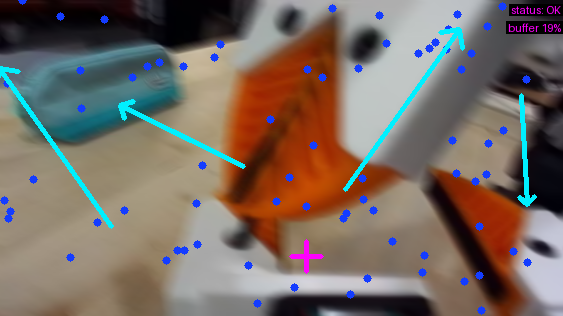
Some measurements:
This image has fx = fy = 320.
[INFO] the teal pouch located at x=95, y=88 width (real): 4 inches
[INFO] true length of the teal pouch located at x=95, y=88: 9 inches
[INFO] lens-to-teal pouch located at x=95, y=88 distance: 17 inches
